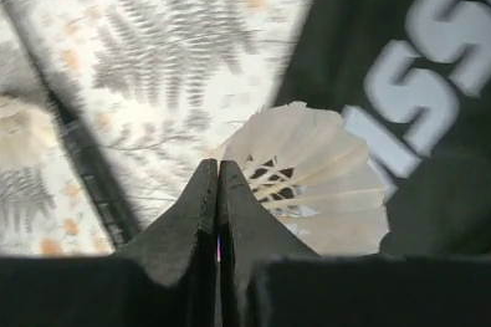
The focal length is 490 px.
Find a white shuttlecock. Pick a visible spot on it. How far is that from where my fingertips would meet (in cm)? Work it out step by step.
Where the fingertips would meet: at (216, 173), depth ≈ 14.9 cm
White shuttlecock: at (16, 128), depth ≈ 46.3 cm
Ahead = object depth - fingertip depth = 46.3 - 14.9 = 31.4 cm
Right of the fingertips ≈ -19.4 cm
Down from the fingertips ≈ -0.1 cm
Straight-line distance = √(ahead² + right² + down²) = √(31.4² + (-19.4)² + (-0.1)²) = 36.9 cm
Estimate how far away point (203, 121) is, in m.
0.357
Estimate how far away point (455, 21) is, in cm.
24.8
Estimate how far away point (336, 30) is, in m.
0.282
